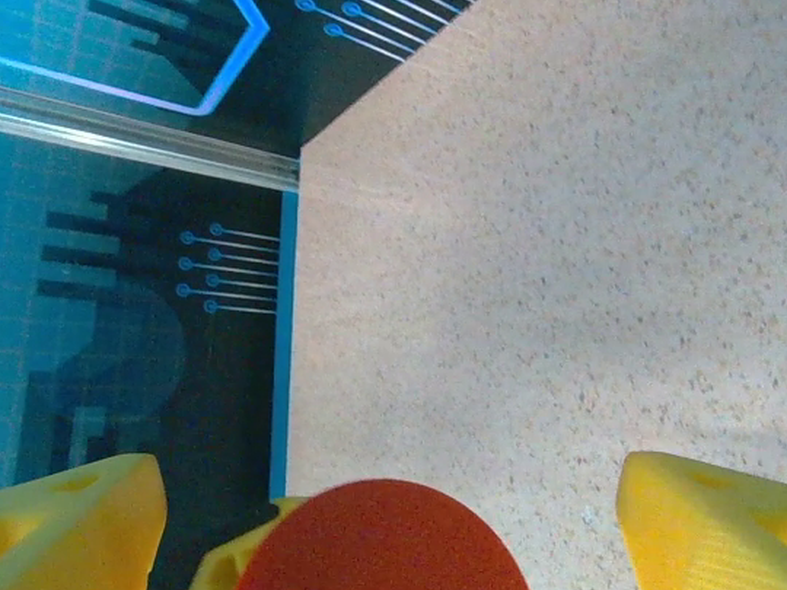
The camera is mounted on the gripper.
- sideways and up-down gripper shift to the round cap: left 0.001 meters / down 0.011 meters
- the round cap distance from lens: 0.093 meters
